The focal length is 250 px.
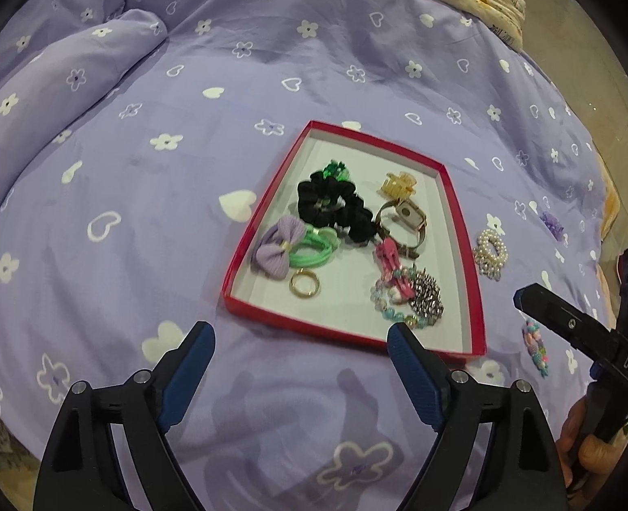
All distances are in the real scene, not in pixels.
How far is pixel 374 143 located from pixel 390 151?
2.6 cm

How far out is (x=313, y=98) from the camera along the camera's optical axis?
379 mm

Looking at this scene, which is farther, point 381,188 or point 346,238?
point 381,188

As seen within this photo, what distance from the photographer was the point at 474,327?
0.185 metres

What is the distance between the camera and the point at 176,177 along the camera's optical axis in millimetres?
227

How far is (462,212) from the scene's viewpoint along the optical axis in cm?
31.3

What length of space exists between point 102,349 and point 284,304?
139mm

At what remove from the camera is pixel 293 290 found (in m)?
0.194

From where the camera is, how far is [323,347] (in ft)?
0.526

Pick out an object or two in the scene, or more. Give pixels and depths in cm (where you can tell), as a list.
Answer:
- plain gold ring [303, 284]
- black fabric scrunchie [333, 207]: 24.6 cm
- green hair tie [312, 261]
- white floor [583, 66]
- green beaded clip [334, 170]
- pink clip [390, 268]: 21.7 cm

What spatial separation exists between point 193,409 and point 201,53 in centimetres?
59.7

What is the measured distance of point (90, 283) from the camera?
13.5 cm

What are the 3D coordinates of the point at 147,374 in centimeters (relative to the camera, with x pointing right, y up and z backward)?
(-5.7, -4.1, -6.5)

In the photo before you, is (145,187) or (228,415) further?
(145,187)

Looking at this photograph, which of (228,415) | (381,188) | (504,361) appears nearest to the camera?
(228,415)

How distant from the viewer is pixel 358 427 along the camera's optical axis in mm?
108

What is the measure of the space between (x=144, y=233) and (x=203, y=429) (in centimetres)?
16.3

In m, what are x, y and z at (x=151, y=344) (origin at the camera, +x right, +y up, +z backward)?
(-0.098, -0.054, -0.121)
